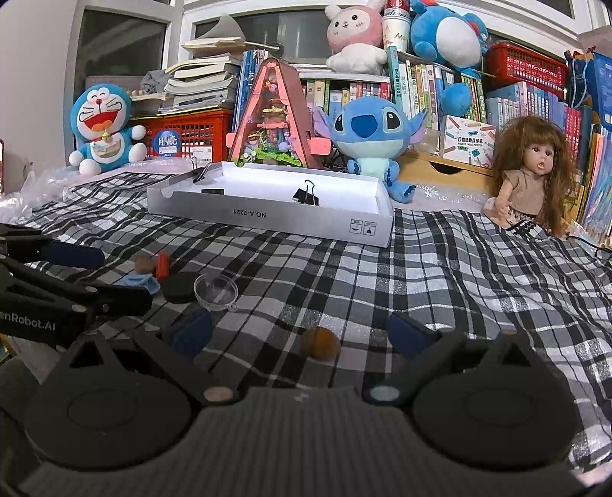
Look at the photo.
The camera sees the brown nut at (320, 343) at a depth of 15.4 centimetres.
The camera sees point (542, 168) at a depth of 36.3 centimetres.
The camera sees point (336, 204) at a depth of 41.1 centimetres.
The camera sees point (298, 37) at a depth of 77.2 centimetres.
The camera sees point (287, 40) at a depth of 78.7 centimetres.
